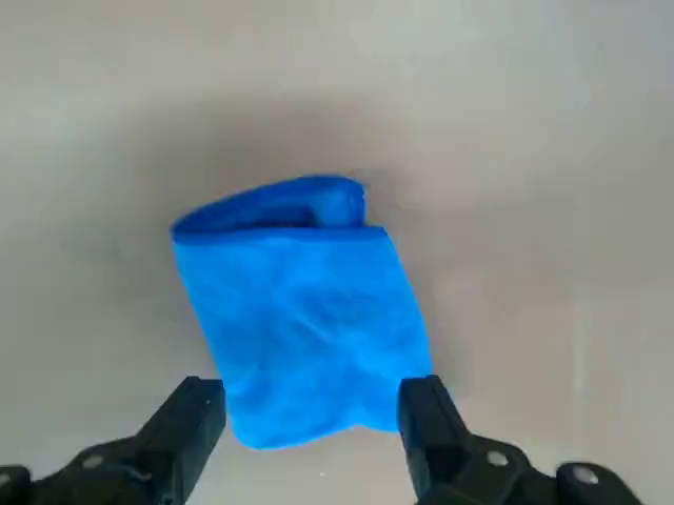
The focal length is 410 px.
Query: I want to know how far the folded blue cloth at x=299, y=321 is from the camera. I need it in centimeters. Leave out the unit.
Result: 21.3
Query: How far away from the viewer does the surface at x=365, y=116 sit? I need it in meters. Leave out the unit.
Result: 0.207
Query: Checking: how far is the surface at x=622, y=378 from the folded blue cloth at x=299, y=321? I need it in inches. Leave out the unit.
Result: 9.3
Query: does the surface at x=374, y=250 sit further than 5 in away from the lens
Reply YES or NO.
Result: YES
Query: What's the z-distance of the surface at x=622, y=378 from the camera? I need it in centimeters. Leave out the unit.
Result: 28.4
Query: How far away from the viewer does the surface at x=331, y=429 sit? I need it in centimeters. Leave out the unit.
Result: 24.8
